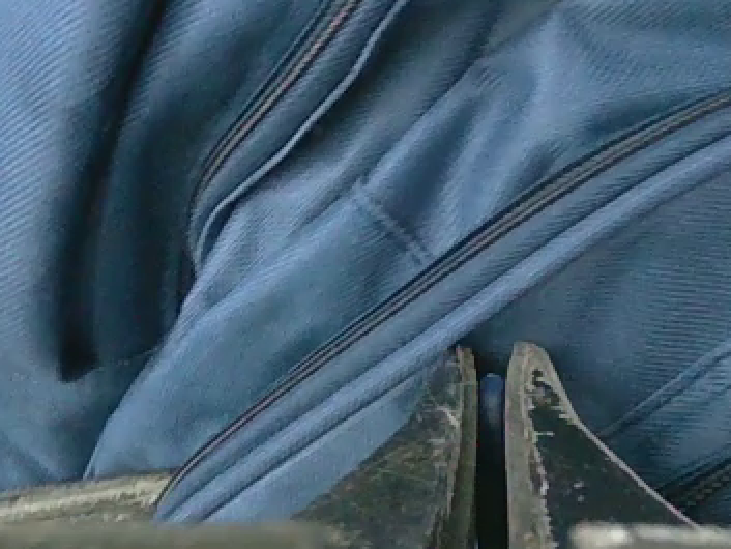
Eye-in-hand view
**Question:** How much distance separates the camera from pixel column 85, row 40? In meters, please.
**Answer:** The depth is 0.14 meters.

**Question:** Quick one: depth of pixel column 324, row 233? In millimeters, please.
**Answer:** 146 millimeters, roughly.

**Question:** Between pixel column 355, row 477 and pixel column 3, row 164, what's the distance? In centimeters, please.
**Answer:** Estimated: 9 centimeters.

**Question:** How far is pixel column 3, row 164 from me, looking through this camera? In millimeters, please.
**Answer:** Roughly 151 millimeters.

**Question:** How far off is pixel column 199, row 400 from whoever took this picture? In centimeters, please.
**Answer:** 17 centimeters from the camera.

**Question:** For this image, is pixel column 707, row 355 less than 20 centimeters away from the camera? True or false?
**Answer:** true

